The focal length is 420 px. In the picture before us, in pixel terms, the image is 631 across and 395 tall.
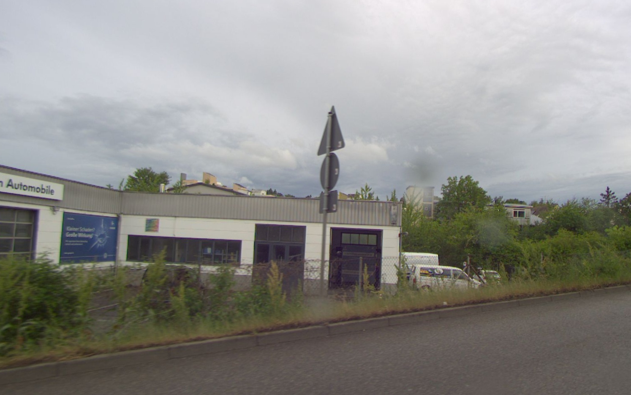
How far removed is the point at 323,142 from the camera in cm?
669

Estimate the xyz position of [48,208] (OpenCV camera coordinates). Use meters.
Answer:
(-13.01, 0.51, 20.82)

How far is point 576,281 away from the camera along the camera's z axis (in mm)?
8537

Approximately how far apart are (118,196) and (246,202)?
26.7 ft

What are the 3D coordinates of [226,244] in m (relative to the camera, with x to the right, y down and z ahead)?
(-5.39, 2.72, 25.28)

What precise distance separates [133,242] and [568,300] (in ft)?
87.9

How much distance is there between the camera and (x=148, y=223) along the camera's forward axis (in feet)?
85.2

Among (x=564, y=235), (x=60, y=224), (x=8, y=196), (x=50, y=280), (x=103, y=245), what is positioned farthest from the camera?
(x=564, y=235)

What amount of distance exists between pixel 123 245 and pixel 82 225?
3.41m

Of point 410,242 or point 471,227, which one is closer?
point 471,227

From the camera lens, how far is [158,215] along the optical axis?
85.1 ft

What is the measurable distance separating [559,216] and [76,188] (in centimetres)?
7792

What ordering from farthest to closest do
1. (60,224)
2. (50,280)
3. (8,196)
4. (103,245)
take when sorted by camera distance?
1. (103,245)
2. (60,224)
3. (8,196)
4. (50,280)

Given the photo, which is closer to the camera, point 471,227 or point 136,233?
point 136,233

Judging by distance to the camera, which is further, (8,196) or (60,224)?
(60,224)

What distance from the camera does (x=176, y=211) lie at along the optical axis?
25.8 meters

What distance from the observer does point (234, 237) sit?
83.3 ft

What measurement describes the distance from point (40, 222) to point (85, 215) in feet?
10.7

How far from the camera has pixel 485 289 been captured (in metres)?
7.32

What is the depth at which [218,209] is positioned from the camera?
25.5 metres

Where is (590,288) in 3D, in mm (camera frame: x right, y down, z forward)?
(5871, 1854, 8603)

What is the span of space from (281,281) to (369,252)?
27.9m

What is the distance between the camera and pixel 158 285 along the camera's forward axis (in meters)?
18.3
